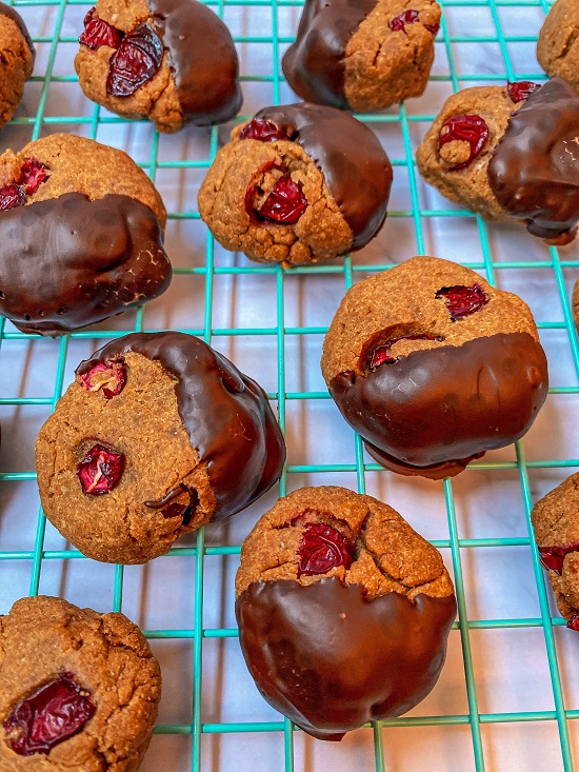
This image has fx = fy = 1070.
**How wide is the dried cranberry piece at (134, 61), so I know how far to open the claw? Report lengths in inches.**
0.4

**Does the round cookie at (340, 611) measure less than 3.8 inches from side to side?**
Yes.

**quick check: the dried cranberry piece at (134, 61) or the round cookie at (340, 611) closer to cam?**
round cookie

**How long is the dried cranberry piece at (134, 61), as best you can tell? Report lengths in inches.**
0.7

